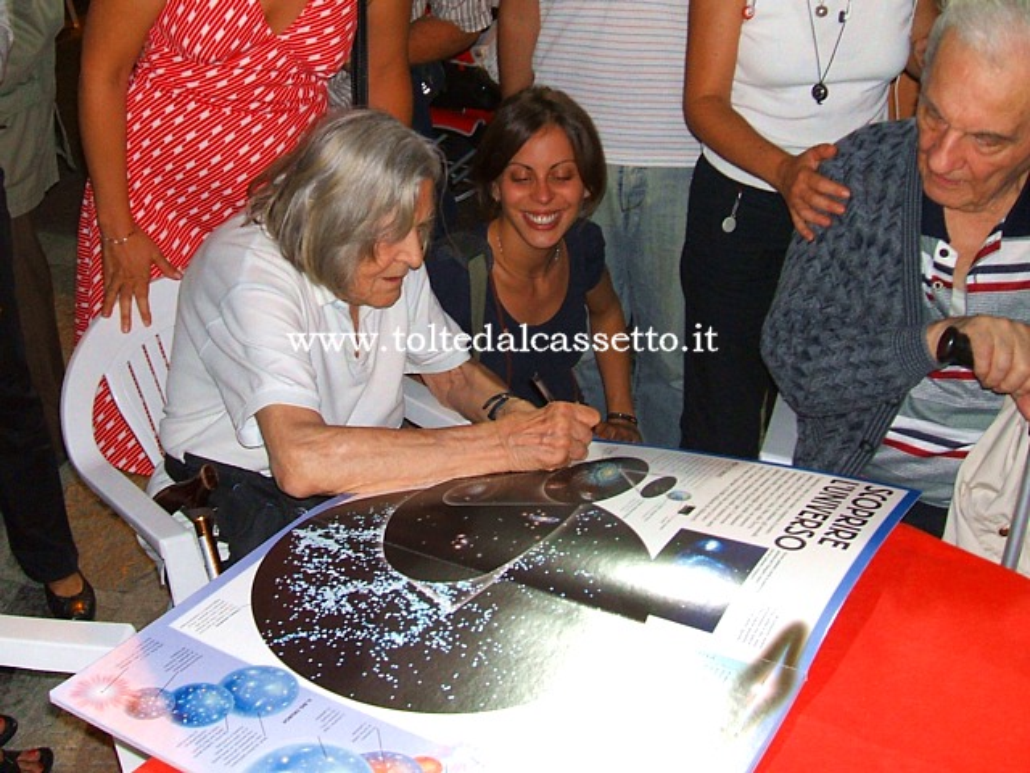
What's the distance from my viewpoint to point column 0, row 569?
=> 3.03 m.
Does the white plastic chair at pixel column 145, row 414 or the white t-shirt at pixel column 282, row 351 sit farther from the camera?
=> The white plastic chair.
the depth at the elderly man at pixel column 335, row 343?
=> 2.26 m.
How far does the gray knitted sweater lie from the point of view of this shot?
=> 2.23 m.
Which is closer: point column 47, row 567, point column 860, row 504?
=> Point column 860, row 504.
